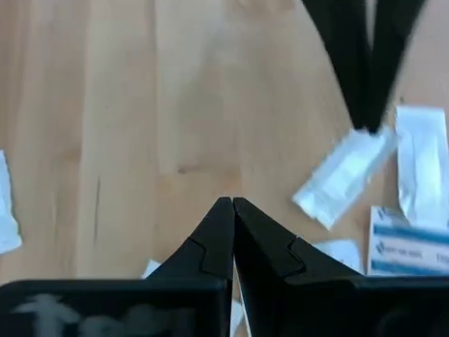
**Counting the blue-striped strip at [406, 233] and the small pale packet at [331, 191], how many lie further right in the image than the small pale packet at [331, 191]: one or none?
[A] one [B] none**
[A] one

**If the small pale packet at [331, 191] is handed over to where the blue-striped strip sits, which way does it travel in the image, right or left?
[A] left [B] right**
[B] right

